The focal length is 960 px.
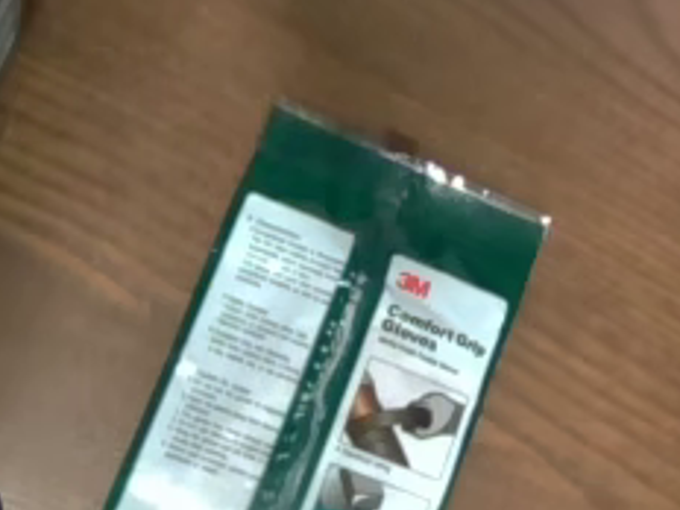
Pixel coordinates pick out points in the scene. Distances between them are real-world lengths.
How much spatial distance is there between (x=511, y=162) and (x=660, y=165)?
0.268ft

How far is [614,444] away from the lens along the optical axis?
0.455m

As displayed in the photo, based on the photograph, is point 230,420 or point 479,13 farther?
point 479,13

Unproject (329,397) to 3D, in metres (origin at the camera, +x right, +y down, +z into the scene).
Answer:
(-0.004, 0.061, 0.417)

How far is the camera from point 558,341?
45.5cm

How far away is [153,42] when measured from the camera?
434 mm

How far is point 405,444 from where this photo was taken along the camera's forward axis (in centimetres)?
42.1

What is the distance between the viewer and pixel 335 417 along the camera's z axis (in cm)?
41.6

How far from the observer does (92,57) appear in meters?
0.428

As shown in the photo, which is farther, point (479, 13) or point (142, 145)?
point (479, 13)

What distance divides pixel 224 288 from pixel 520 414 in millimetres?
150

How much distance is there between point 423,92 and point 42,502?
0.812 ft

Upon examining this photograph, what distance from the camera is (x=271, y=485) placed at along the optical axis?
0.409 metres

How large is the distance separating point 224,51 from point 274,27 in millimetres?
26

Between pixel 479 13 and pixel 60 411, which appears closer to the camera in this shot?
pixel 60 411

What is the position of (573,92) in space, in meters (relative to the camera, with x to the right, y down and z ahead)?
(0.118, -0.082, 0.470)

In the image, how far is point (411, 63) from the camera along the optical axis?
17.95 inches

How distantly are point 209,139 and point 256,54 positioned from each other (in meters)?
0.046

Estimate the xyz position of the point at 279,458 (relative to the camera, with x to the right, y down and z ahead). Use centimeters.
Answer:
(-2.5, 8.6, 41.1)

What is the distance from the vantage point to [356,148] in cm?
44.2

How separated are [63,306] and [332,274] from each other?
0.380 ft
